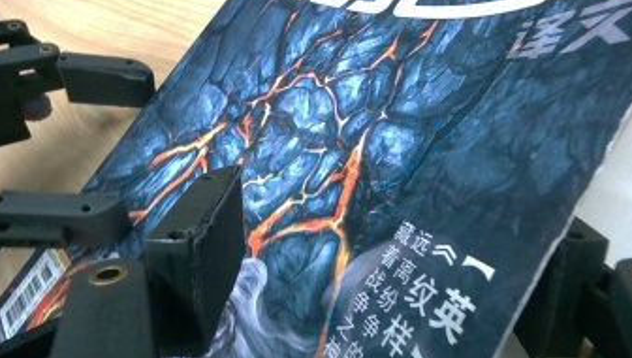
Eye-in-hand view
The photo places point (380, 277) at a depth of 0.102 metres.
Seen from the camera, the cover located at (345, 130) lies at a depth of 0.128 metres.
The estimated depth of point (61, 202) from the camera is 0.143 metres.
Point (435, 195) has a depth from the camera of 0.103 metres.
